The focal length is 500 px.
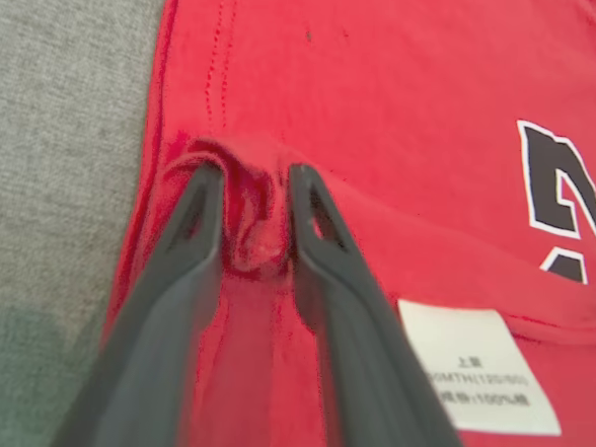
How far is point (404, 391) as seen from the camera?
6.7 centimetres

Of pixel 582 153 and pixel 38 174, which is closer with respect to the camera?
pixel 38 174

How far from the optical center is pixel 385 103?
0.17m

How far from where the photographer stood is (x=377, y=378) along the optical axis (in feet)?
0.23

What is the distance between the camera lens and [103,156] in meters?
0.11

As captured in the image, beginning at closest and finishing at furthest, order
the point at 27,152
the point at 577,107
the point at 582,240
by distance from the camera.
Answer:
the point at 27,152
the point at 582,240
the point at 577,107

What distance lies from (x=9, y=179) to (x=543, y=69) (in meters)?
0.22

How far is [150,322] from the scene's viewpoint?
6.9cm

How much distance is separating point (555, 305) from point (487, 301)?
0.04 meters

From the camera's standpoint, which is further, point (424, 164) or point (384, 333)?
point (424, 164)

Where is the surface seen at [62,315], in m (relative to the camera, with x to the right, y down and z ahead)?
(-0.049, 0.019, 0.101)

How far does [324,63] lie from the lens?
157 mm

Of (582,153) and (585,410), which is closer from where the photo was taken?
(585,410)

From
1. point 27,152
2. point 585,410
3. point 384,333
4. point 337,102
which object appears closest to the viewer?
point 384,333

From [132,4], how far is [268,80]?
0.144 ft

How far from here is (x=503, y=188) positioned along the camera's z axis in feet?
0.63

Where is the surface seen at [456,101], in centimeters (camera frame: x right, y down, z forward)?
(5.9, -4.6, 18.8)

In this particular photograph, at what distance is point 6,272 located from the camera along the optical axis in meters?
0.10

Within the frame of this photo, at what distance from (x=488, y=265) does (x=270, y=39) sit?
0.10m

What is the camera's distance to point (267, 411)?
124mm

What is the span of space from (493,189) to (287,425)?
114 millimetres

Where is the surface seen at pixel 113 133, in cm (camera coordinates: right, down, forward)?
(-4.3, -2.1, 11.1)

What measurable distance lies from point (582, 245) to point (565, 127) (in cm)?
5.3
